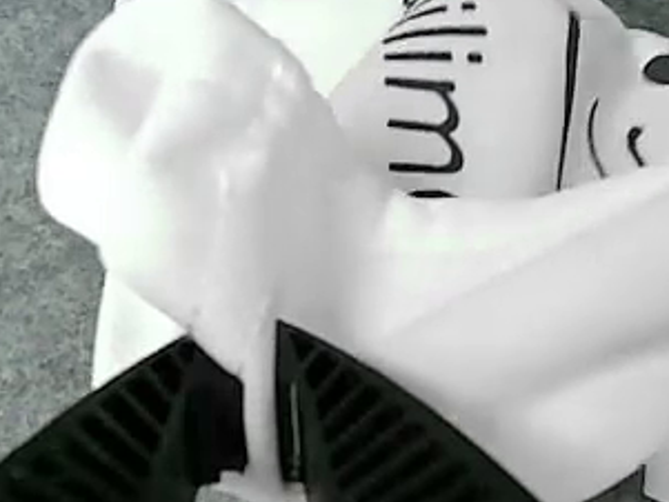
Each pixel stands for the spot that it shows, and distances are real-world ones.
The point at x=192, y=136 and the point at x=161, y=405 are 37 mm apart.
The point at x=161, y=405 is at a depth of 117 mm.
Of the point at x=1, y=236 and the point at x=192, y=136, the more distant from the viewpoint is the point at x=1, y=236.
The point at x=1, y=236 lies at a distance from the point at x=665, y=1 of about 179 mm.
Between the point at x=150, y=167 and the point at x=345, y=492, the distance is 53 mm.
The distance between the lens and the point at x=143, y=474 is 104 mm.
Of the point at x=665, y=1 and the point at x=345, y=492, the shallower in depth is the point at x=345, y=492.
